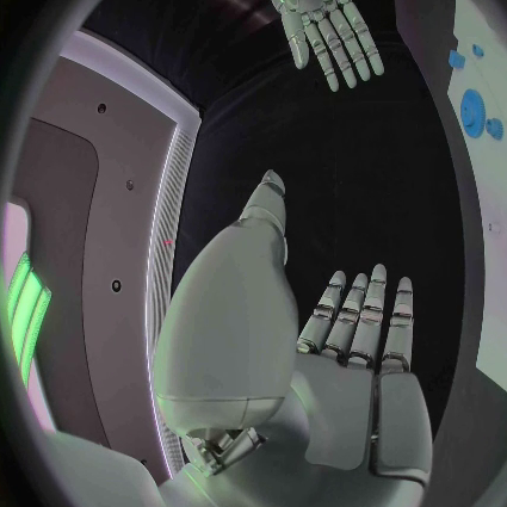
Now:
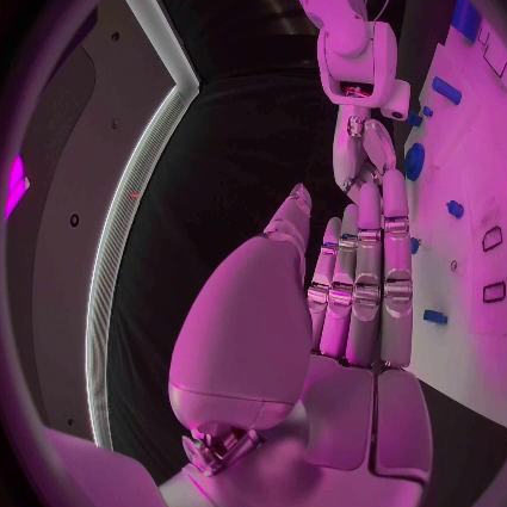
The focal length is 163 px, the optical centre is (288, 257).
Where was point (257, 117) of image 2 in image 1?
[265, 119]
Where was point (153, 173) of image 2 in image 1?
[180, 214]
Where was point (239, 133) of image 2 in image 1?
[251, 142]
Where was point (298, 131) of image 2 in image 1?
[313, 115]
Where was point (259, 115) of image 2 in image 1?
[266, 115]
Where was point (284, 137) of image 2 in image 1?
[299, 128]
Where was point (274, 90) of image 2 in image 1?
[274, 83]
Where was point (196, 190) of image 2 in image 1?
[224, 216]
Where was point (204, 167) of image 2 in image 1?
[227, 191]
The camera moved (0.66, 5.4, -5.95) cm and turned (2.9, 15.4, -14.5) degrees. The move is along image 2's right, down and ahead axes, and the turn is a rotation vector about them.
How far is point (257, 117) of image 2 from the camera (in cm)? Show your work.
Match in image 1: (265, 119)
Lens distortion: too large to triangulate
Depth by eye: about 80.5 cm
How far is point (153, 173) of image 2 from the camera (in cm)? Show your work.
Match in image 1: (180, 214)
Lens distortion: too large to triangulate
Depth by eye: about 99.2 cm
